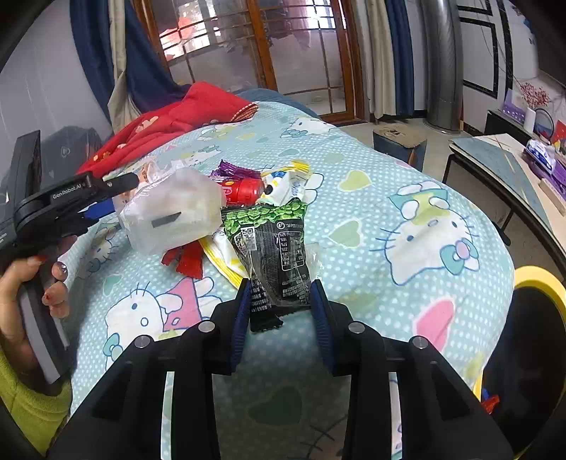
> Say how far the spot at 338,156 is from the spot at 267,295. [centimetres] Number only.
19.9
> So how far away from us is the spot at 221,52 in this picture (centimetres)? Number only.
120.4
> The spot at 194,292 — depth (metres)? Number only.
0.148
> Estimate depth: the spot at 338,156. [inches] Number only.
9.8
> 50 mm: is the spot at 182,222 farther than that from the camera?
yep
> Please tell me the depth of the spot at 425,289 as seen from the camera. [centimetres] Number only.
10.6
